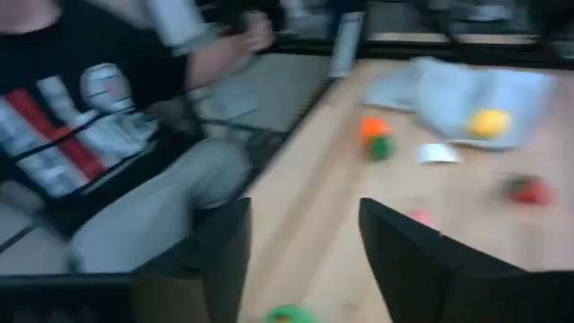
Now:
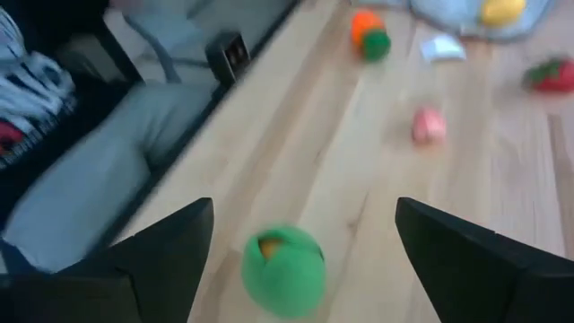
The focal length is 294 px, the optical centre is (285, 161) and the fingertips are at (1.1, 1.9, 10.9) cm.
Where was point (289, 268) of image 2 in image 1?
out of view
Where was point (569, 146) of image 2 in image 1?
[541, 249]
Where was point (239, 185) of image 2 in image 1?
[261, 260]
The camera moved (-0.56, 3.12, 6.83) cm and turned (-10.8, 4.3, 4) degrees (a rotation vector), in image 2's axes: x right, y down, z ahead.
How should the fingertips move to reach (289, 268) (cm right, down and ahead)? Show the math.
In image 1: out of view, so can't triangulate
Estimated depth ≈ 15.1 cm
Right of the camera = (x − centre x) × depth ÷ focal length = (289 − 285) × 15.1 ÷ 294 = 0.2 cm
Down from the camera = (y − centre y) × depth ÷ focal length = (268 − 161) × 15.1 ÷ 294 = 5.5 cm
From the fingertips = (right, down, depth) − fingertips = (0.2, 5.5, 15.1) − (1.1, 1.9, 10.9) = (-0.9, 3.6, 4.2) cm
Between the fingers? no
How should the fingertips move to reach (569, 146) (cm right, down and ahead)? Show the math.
In image 1: (541, 249)
Lens distortion: small
Without the rotation = (541, 249) rotated by (10.8, -4.3, -4) degrees = (501, 172)
Shift in x = 501 − 569 = -68 px
Pixels from centre = 501 − 285 = 216 px
Depth = (focal length × move right − pixels from centre × move ahead) ÷ shift = (294 × (-0.56) − 216 × 6.83) ÷ (-68) = (-164.64 − 1475.28) ÷ (-68) = -1639.92 ÷ (-68) = 24.1 cm
Right of the camera ≈ 23.7 cm
Down from the camera ≈ -1.2 cm
From the fingertips = (right, down, depth) − fingertips = (23.7, -1.2, 24.1) − (1.1, 1.9, 10.9) = (22.6, -3.1, 13.2) cm
Between the fingers? no
